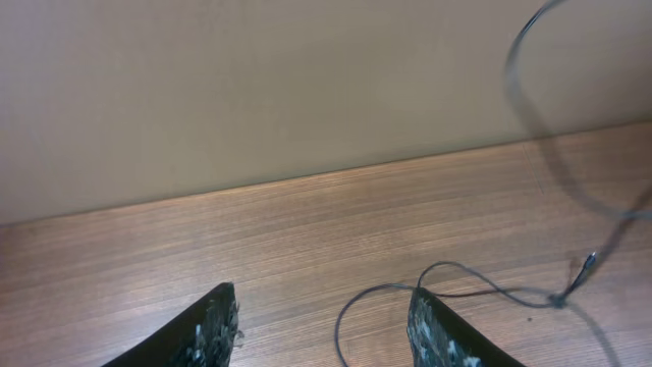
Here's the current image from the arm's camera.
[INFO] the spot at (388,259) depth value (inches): 20
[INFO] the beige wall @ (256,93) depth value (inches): 18
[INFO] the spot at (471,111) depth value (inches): 22
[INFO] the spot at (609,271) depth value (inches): 18
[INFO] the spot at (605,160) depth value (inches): 23
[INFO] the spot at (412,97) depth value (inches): 20
